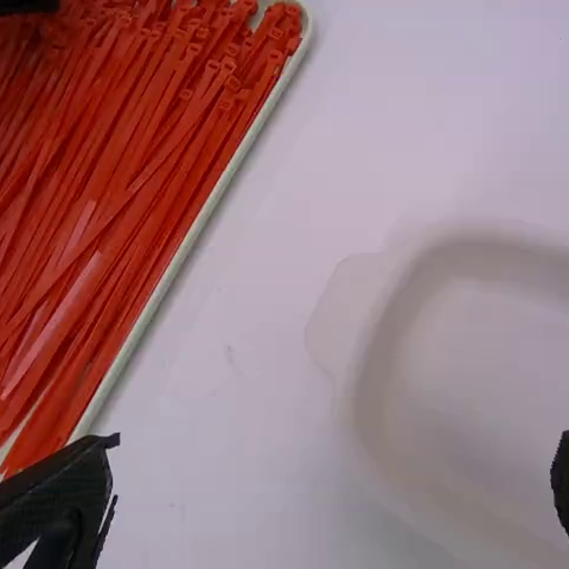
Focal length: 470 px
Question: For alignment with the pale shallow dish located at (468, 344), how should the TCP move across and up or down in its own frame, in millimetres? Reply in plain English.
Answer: To center the pale shallow dish located at (468, 344) on the tool axis, the gripper moves 71 mm right and 61 mm down.

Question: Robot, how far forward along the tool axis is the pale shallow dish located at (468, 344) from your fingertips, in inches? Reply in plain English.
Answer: For the fingertips to be even with the pale shallow dish located at (468, 344), the arm must advance 5.5 in.

